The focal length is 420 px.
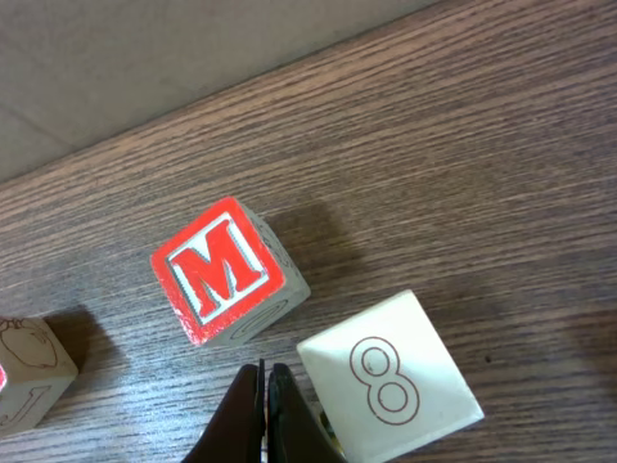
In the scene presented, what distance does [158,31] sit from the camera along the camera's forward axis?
0.415ft

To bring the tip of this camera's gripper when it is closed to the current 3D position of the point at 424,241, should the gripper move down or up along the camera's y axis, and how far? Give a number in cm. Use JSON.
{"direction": "up", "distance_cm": 3.2}

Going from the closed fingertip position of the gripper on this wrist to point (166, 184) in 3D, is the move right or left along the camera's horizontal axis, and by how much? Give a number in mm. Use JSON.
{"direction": "left", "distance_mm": 44}

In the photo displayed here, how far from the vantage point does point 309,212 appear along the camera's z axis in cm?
13.8

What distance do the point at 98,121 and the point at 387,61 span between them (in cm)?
11.2

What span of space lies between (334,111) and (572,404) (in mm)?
108

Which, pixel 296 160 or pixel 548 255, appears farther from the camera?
pixel 296 160

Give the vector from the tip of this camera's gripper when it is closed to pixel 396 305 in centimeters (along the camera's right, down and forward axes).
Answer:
(2.9, -1.8, 0.2)

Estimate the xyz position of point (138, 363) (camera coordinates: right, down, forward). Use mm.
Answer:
(-59, 46, 139)

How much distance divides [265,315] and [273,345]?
0.018 meters

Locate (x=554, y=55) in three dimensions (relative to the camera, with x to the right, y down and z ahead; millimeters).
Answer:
(75, -54, 135)

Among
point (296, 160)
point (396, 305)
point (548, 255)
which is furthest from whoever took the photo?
point (296, 160)

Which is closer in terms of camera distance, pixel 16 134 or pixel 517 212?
pixel 517 212

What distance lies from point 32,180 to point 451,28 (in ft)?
0.578

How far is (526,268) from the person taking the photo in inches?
4.84

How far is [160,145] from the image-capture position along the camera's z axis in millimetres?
158

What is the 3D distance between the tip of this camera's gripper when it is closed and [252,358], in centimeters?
3.8

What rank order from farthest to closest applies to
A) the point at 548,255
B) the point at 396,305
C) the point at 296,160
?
1. the point at 296,160
2. the point at 548,255
3. the point at 396,305

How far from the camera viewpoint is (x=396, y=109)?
141 mm

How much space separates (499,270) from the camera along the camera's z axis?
4.88 inches

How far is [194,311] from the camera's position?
0.350 feet

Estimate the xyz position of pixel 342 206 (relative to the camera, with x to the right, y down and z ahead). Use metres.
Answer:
(0.011, -0.008, 0.136)

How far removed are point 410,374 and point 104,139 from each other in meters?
0.150

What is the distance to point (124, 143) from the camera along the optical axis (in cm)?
16.3

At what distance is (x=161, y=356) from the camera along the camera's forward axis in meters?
0.138

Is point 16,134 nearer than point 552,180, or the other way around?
point 552,180

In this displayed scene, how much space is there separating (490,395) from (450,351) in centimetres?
1.4
